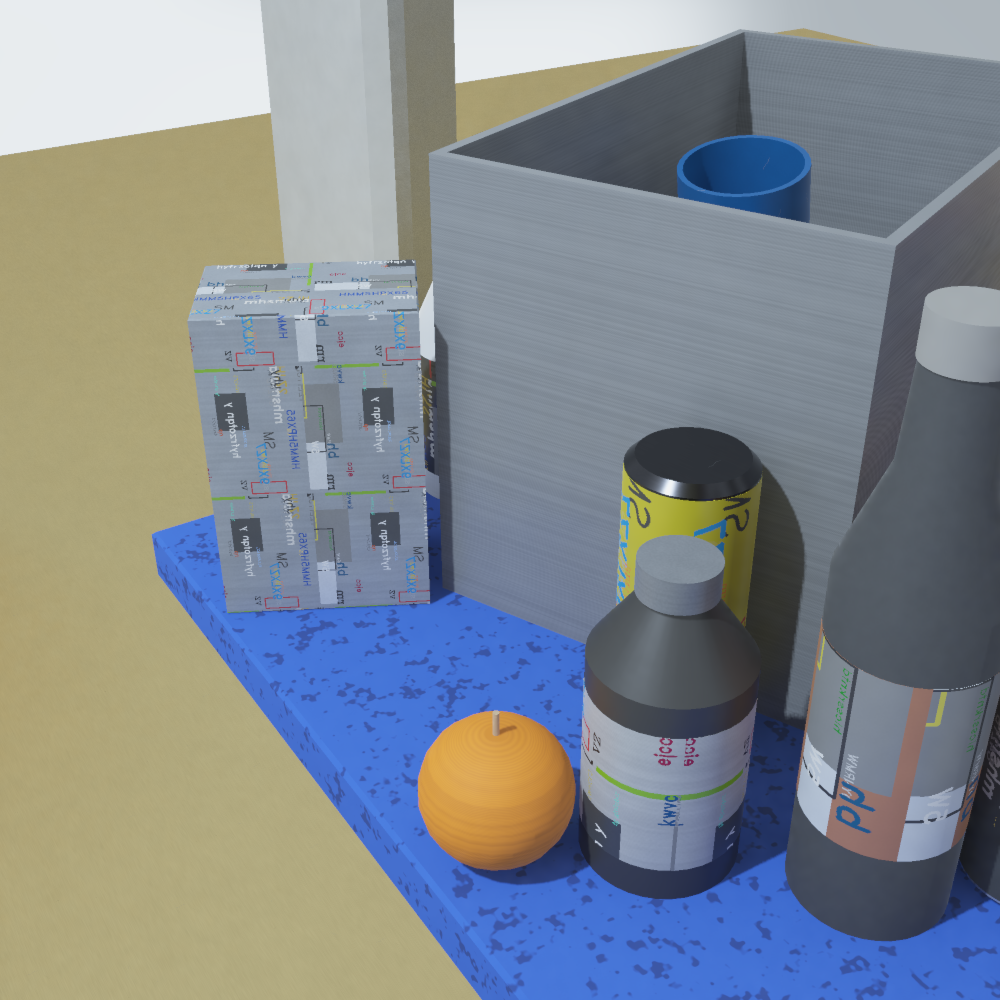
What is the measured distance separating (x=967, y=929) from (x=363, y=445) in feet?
1.04

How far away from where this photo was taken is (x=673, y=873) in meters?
0.48

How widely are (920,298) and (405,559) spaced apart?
0.27 metres

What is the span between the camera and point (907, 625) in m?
0.40

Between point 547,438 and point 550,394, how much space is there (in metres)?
0.02

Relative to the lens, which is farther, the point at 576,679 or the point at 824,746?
the point at 576,679

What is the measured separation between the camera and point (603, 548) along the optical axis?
1.917ft

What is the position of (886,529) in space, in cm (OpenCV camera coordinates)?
(11.9, 0.9, 40.1)

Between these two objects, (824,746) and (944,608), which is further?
(824,746)

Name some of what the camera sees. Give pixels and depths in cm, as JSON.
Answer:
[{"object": "box", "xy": [314, 432], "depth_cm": 59.1}]

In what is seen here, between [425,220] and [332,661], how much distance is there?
266.9cm

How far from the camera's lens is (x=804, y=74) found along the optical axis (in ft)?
2.43

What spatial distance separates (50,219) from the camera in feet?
13.11

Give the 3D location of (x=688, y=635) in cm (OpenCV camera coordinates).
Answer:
(6.3, 4.6, 43.9)

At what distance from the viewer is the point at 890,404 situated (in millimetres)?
502

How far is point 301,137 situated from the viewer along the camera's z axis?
7.784ft

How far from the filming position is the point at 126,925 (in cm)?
166.1
